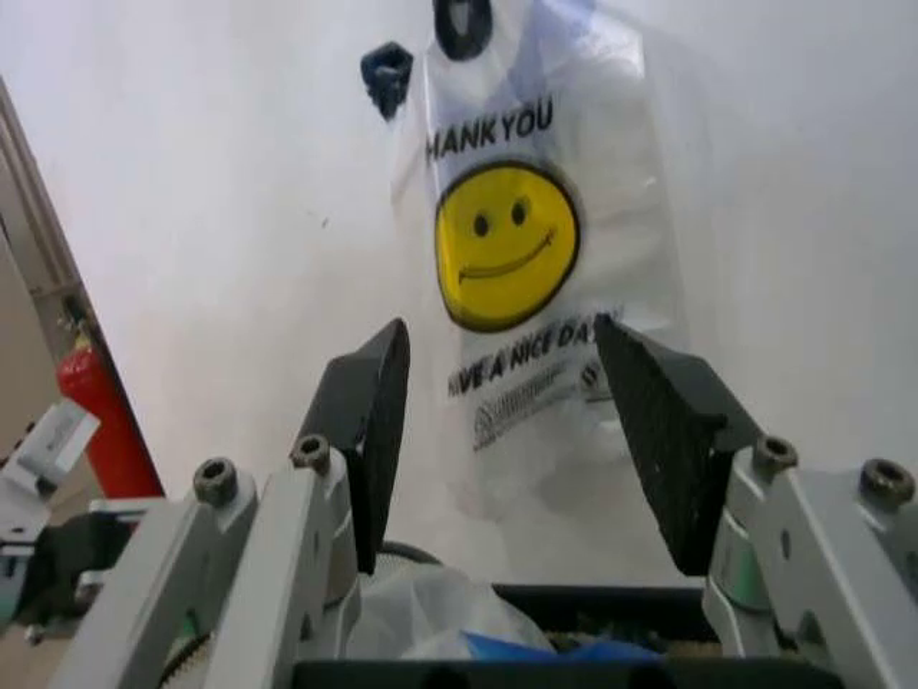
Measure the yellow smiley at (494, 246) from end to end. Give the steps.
Physical size ≈ 13.8 cm
Edge pixels: (436, 246), (577, 246)
Size in pixels = 577 − 436 = 141 px
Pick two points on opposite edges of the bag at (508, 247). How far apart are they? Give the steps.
Physical size ≈ 24.8 cm
Edge pixels: (413, 263), (669, 222)
Size in pixels = √((669 − 413)² + (263 − 222)²) = 259 px
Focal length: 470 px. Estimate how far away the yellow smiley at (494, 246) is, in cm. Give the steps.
Depth = focal length × physical size ÷ size in pixels = 470 × 13.8 ÷ 141 = 46.0 cm
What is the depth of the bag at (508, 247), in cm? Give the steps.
Depth = focal length × physical size ÷ size in pixels = 470 × 24.8 ÷ 259 = 45.0 cm
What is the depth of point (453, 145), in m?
0.421
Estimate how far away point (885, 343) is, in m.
0.381
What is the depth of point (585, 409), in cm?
47.4
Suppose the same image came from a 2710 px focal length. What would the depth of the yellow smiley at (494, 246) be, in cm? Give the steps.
Depth = focal length × physical size ÷ size in pixels = 2710 × 13.8 ÷ 141 = 265.2 cm
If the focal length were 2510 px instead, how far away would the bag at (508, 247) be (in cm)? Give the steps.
Depth = focal length × physical size ÷ size in pixels = 2510 × 24.8 ÷ 259 = 240.3 cm
